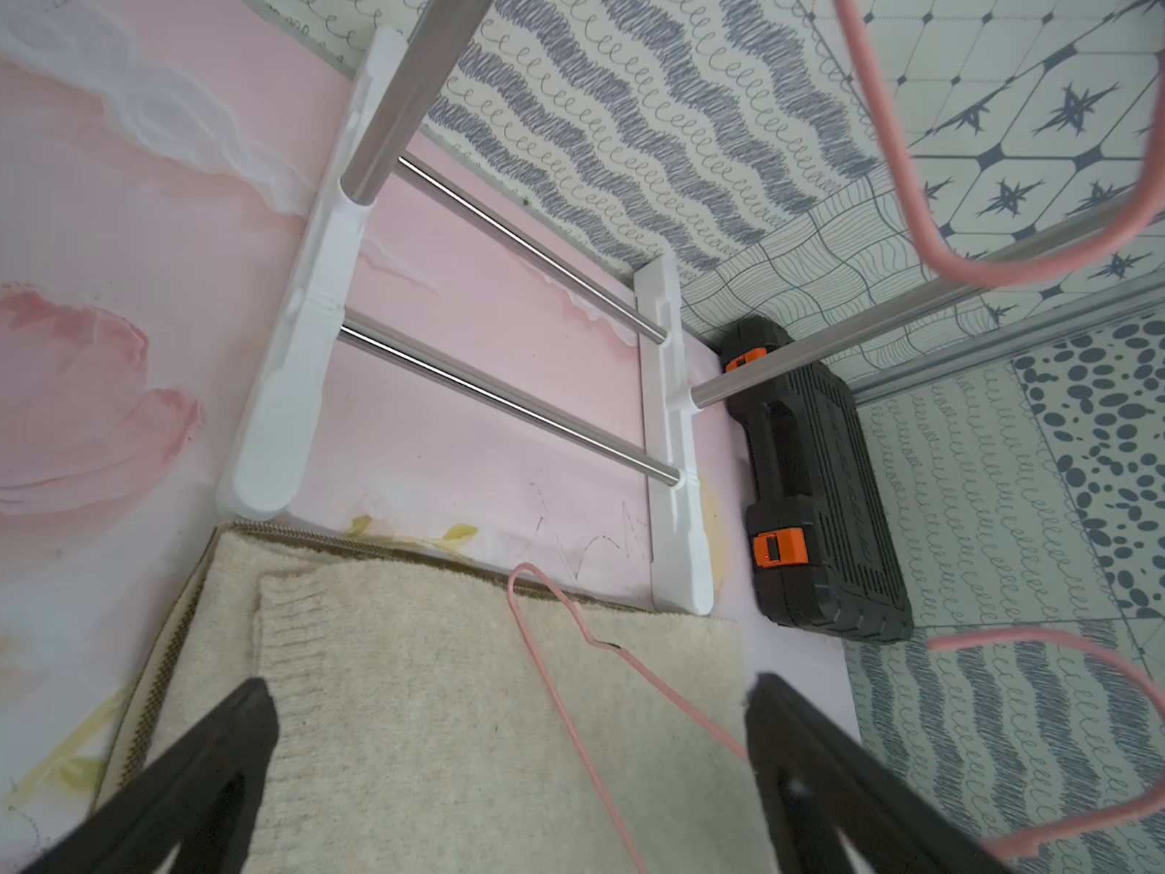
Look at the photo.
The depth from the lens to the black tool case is 54.6cm.
